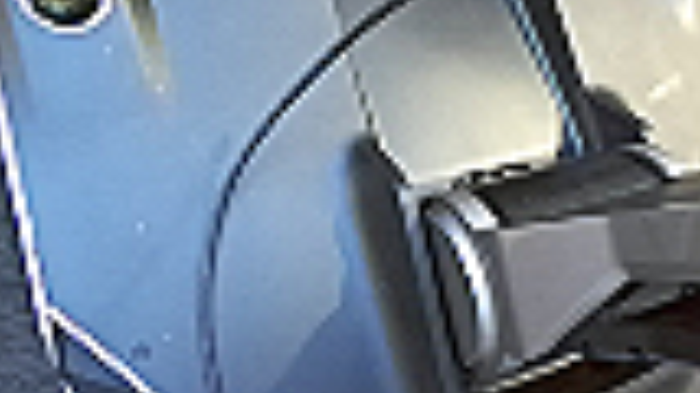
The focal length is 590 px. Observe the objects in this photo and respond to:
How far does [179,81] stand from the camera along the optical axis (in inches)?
15.30

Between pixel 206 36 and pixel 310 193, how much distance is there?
0.121m

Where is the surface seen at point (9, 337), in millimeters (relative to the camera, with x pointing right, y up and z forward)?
(-333, -140, 606)

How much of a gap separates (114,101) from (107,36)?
1.60 inches

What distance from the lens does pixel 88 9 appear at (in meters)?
0.383

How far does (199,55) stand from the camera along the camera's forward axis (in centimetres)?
39.4

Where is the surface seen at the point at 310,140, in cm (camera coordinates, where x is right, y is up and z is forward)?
(-2.5, 3.6, 39.4)

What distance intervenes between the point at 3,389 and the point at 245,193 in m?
0.402

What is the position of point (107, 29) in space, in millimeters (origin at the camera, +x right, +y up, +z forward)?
(-147, 102, 384)

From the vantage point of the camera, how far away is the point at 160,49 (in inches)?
15.31

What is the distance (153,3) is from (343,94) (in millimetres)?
131

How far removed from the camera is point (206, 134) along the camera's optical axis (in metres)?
0.388

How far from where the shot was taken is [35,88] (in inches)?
14.62

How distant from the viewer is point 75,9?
0.382m

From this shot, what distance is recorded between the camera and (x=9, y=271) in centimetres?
61.2

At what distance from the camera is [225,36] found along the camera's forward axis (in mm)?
399
